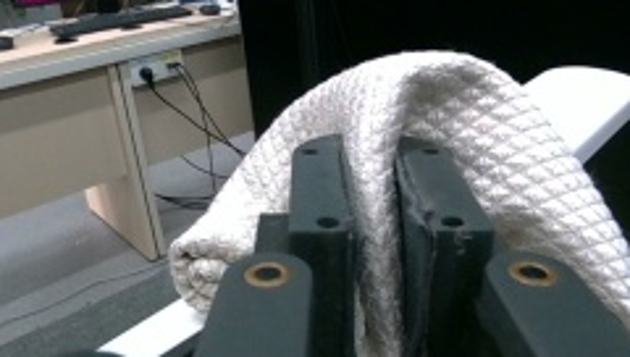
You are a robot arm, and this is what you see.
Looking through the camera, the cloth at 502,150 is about 0.10 m away.
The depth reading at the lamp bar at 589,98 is 0.19 m.
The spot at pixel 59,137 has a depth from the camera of 1.58 m.
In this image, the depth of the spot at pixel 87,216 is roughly 2.23 m.
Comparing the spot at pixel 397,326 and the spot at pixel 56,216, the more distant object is the spot at pixel 56,216.
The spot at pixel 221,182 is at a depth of 2.30 m.
